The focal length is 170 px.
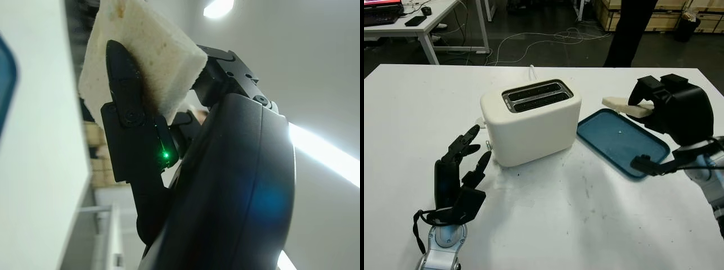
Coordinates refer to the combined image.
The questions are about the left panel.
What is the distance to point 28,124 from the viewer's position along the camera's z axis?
304 mm

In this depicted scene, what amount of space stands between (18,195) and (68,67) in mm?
374

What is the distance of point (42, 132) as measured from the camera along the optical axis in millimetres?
354

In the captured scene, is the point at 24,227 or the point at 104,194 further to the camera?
the point at 104,194

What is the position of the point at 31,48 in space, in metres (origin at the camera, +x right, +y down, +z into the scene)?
(-0.269, -0.158, 0.312)

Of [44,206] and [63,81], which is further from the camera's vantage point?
[63,81]

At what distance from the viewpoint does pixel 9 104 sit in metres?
0.242

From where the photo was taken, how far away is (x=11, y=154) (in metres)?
0.262

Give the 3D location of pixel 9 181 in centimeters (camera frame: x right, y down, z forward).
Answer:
(-25.4, 7.7, 25.4)

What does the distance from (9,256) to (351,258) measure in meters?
2.403

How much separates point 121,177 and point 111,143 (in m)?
0.015

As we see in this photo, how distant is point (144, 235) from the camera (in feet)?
0.216

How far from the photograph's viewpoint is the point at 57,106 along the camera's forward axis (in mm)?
428

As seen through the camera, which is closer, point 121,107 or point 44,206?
point 121,107

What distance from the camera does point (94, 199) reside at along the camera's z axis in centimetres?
360.5

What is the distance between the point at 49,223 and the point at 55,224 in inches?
1.35

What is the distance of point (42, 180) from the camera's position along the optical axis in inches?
13.83

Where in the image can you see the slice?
(140, 52)
